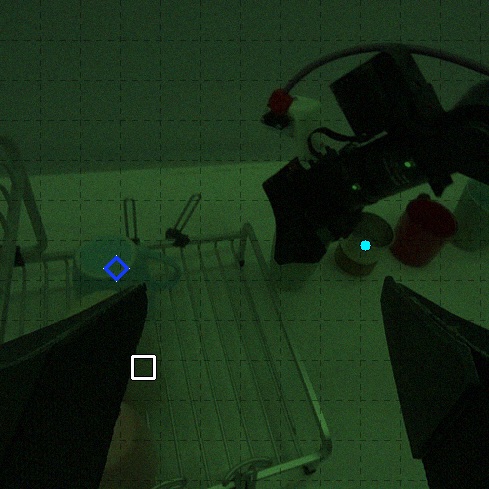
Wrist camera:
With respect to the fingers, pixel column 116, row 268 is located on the left.
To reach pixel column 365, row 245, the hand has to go right.
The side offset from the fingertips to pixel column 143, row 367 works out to 116 mm left.
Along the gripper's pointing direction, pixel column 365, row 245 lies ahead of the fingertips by 305 mm.
